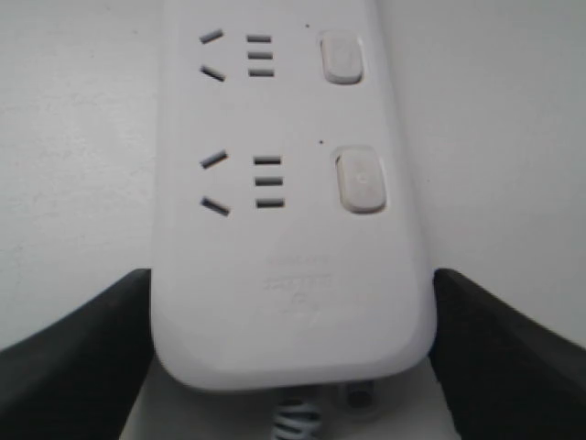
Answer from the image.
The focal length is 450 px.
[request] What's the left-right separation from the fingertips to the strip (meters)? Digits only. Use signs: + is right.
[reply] -0.003
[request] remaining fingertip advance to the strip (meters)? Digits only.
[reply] 0.008
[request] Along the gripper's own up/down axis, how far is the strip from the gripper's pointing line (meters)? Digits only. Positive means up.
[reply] +0.022
